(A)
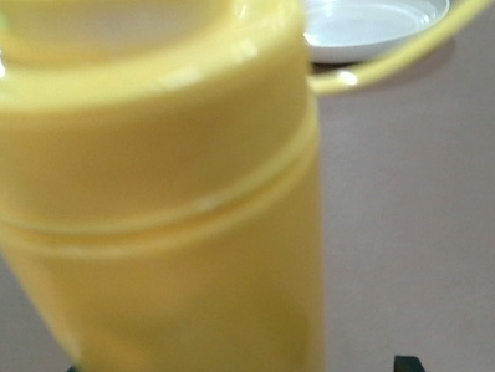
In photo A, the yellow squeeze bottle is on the left.
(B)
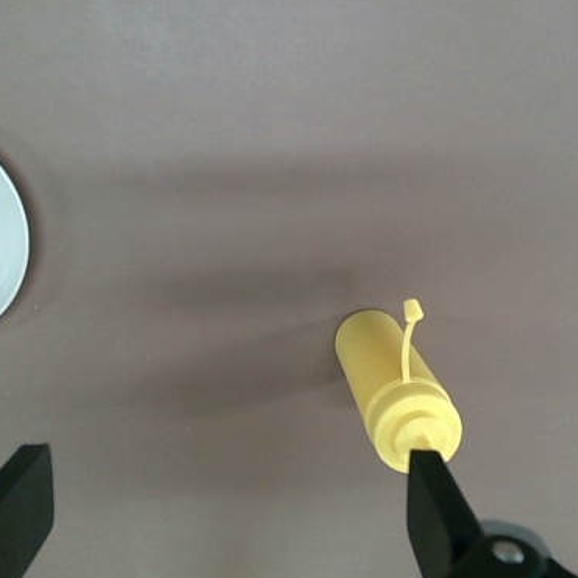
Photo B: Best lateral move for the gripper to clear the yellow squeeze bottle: left.
